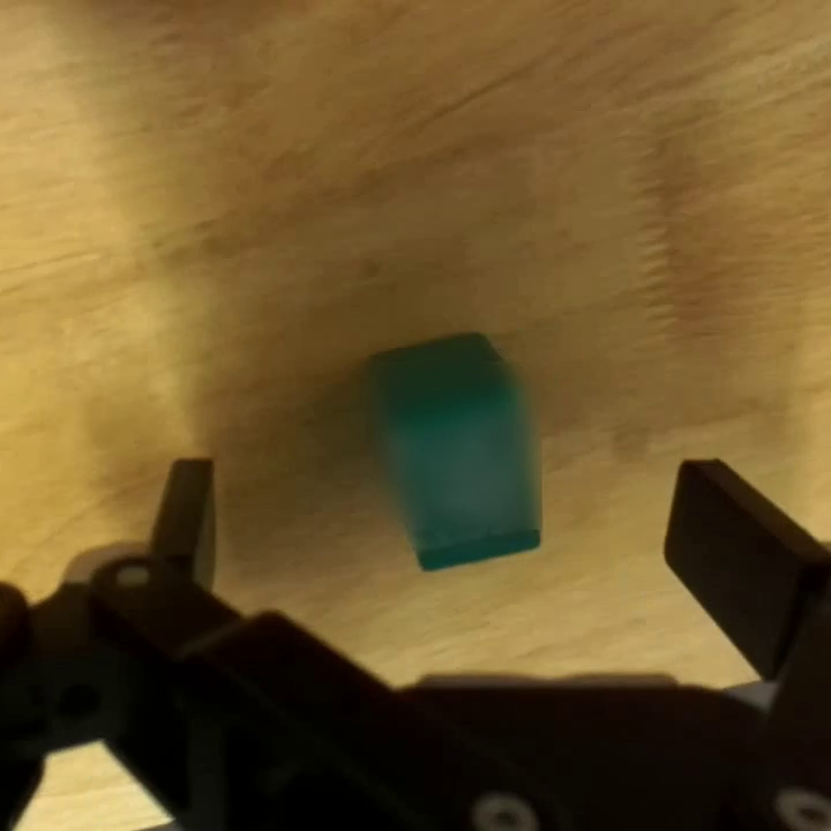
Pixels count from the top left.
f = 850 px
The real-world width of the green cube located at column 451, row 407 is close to one inch.
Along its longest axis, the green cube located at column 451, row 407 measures two inches.
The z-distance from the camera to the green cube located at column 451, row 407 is six inches.
